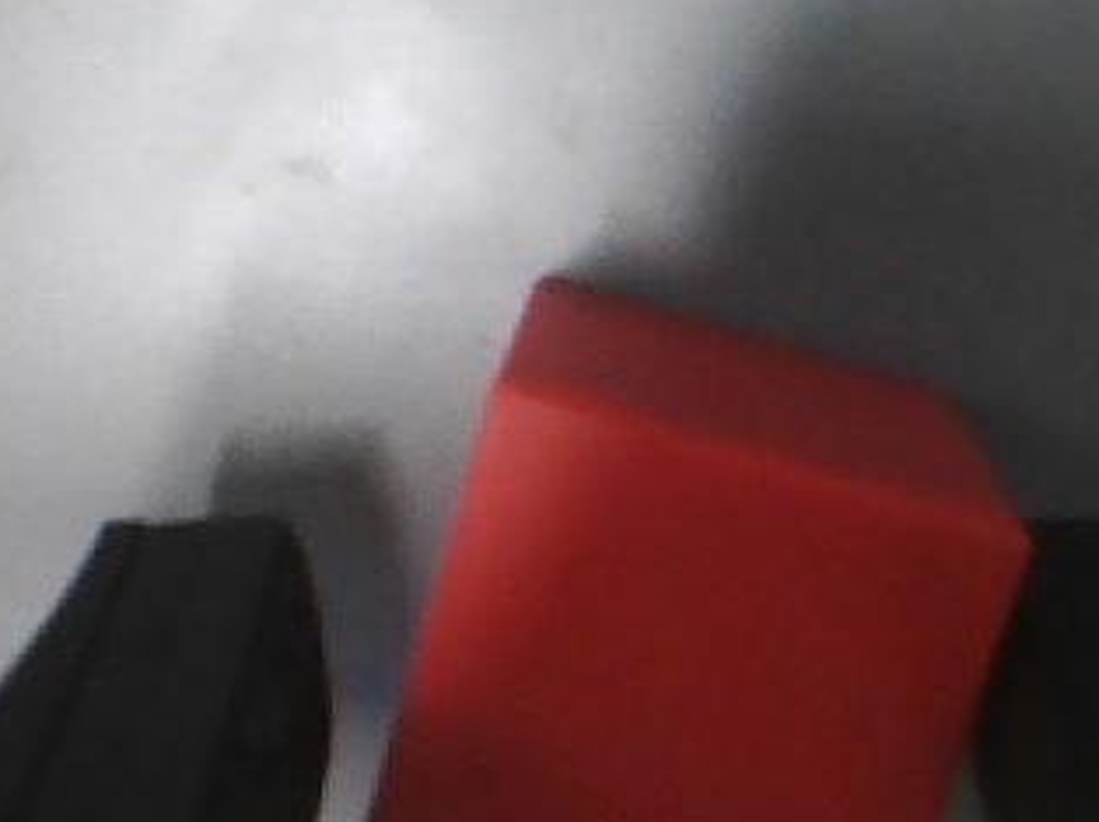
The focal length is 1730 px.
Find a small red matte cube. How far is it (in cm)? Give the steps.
Pixel: (740, 554)
Endpoints: (441, 580), (965, 732)
Size in the image = √((965 − 441)² + (732 − 580)²) = 546 px
True size ≈ 3.4 cm
Distance from the camera = focal length × true size ÷ size in the image = 1730 × 3.4 ÷ 546 = 10.8 cm
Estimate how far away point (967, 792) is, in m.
0.147
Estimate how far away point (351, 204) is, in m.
0.147
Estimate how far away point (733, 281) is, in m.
0.147
